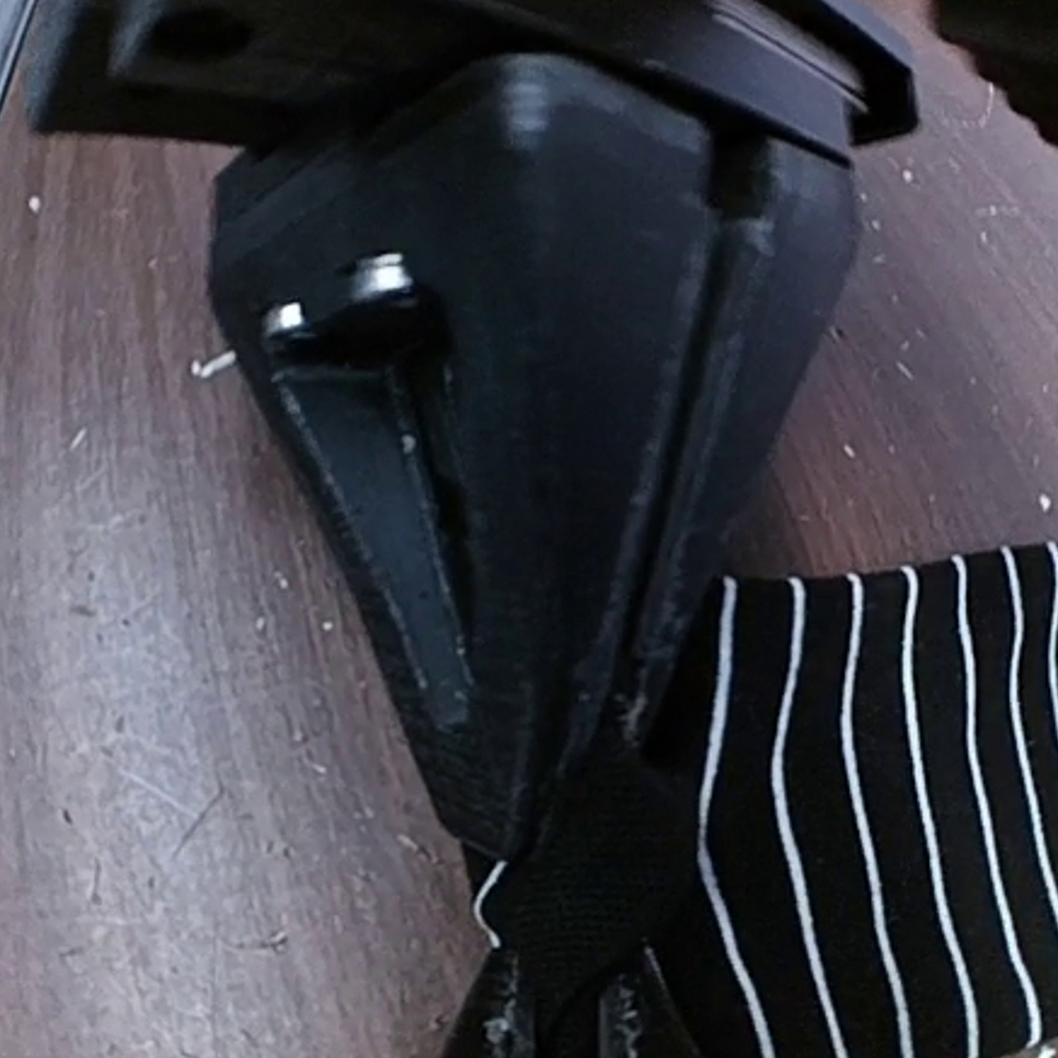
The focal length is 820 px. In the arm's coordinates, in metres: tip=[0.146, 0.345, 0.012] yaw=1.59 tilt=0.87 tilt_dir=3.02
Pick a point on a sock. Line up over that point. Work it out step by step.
Sock: at (986, 775)
Going straight down, the gripper lands at: (566, 982)
Offset right in the image ≈ 0.066 m
Offset up in the image ≈ 0.025 m
Image right, in the arm's axes = (cos(yaw), sin(yaw)) = (cos(1.59), sin(1.59)) = (-0.019, 1.000)
Image up, in the arm's axes = (-sin(yaw), cos(yaw)) = (-1.000, -0.019)
Move = offset right · image right + offset up · image up = 0.066 · (-0.019, 1.000) + 0.025 · (-1.000, -0.019) = (-0.026, 0.066) m
Target = tip + move = (0.146, 0.345) + (-0.026, 0.066) = (0.120, 0.411) m
Length of the move = √((-0.026)² + 0.066²) = 0.071 m
Lined up before moving (within 0.02 m)? 0.071 ≥ 0.02, so no
